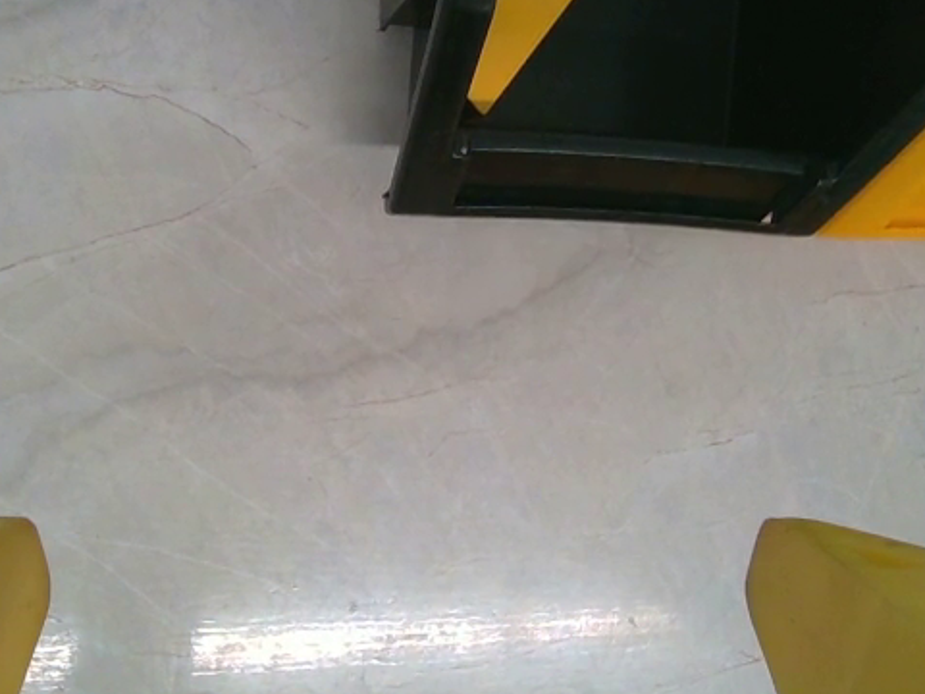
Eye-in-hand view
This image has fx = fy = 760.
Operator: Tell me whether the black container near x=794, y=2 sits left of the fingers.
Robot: no
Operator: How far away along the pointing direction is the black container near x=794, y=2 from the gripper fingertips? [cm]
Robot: 14.9 centimetres
